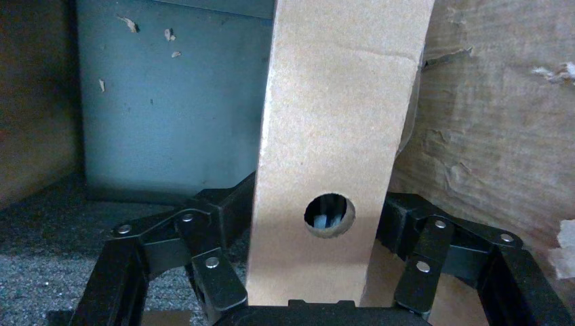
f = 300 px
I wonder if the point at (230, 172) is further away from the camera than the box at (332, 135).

Yes

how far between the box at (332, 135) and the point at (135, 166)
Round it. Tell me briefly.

Around 9 inches, point to point.

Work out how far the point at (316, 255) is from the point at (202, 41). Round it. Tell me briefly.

Estimated: 9 inches.

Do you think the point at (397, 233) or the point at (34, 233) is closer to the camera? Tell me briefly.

Should be the point at (397, 233).

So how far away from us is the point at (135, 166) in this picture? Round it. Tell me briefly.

The camera is 11 inches from the point at (135, 166).

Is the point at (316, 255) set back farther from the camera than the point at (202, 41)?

No

